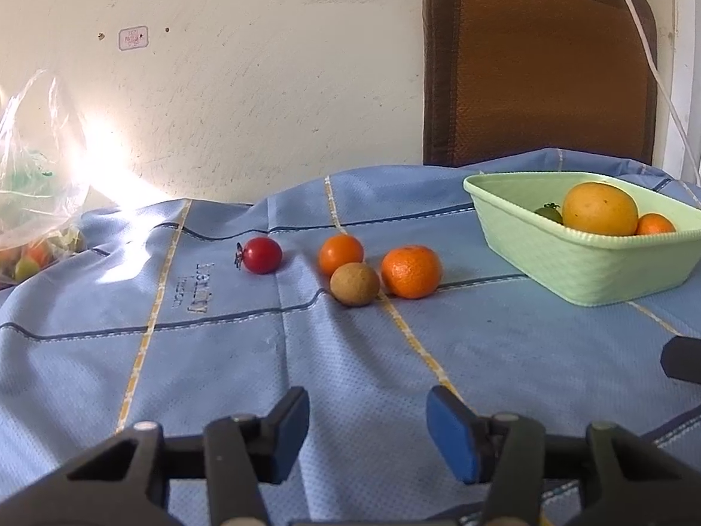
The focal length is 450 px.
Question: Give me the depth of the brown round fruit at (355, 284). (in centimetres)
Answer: 26 cm

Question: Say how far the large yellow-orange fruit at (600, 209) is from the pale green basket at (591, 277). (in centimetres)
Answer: 8 cm

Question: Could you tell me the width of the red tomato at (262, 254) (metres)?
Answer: 0.03 m

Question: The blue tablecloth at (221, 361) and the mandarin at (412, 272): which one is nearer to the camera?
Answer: the blue tablecloth

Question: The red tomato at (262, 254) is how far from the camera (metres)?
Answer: 0.31 m

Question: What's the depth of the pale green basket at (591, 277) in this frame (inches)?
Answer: 10 in

